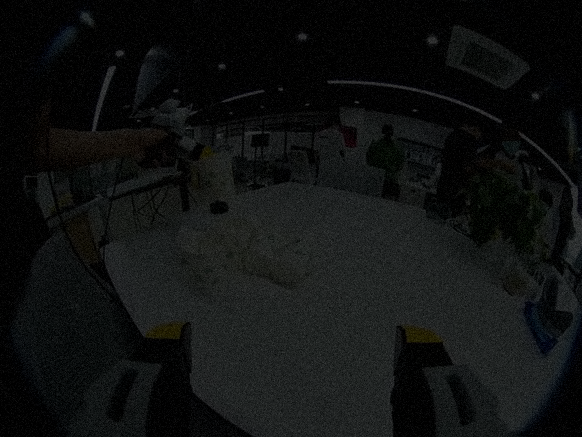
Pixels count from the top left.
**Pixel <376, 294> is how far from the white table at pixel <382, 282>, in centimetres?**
4.3

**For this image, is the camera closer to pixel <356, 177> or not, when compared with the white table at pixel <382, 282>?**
No

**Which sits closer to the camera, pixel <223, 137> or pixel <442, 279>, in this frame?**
pixel <442, 279>

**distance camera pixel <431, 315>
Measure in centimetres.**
23.5

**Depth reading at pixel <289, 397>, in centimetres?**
14.1

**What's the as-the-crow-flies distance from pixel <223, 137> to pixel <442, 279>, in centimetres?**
626.2

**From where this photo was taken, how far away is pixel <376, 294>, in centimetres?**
29.4

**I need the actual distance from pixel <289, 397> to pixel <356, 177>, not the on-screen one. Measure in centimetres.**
120.0

